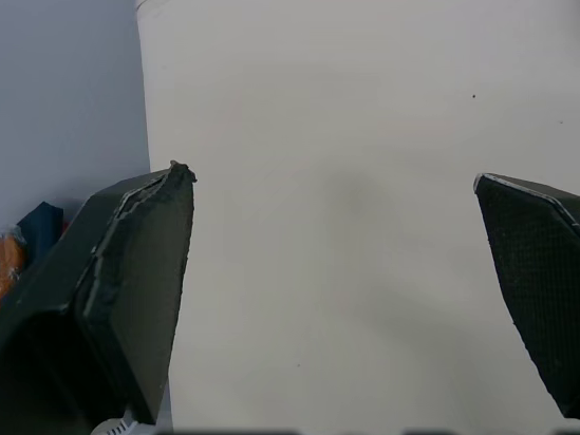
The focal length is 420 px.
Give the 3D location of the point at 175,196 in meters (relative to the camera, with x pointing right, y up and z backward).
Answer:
(-0.023, 0.004, -0.086)

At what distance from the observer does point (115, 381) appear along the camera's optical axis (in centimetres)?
6.2

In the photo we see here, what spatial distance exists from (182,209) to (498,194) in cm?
6.9

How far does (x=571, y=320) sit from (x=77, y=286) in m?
0.074

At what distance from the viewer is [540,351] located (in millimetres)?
74

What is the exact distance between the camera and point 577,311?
64 millimetres

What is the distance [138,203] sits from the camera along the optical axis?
7.0cm

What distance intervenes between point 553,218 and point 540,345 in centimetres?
2.4

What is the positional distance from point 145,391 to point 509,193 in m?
0.077

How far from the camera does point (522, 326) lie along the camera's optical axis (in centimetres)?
7.9

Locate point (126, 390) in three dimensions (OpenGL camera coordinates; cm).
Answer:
(-2.5, -2.6, -6.4)

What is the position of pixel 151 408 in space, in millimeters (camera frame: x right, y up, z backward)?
(-22, -31, -69)

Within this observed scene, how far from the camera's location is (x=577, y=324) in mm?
64

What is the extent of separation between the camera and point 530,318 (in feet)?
0.250

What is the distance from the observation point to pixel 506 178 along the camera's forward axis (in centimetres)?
9.1

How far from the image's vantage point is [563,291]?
66 millimetres
